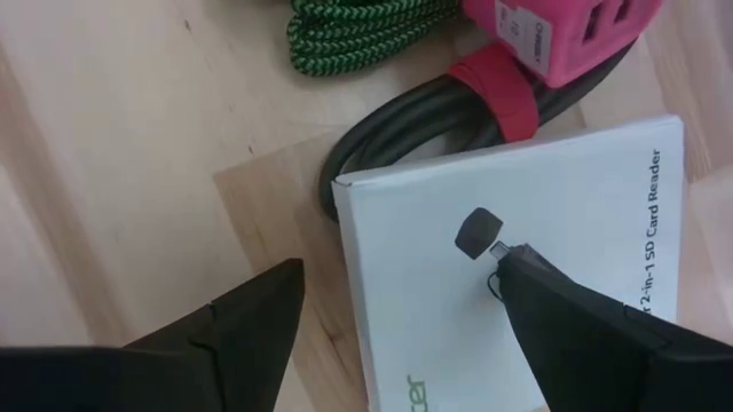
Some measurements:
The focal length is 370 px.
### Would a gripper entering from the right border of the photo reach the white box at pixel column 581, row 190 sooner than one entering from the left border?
yes

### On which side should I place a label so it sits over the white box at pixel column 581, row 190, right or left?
right

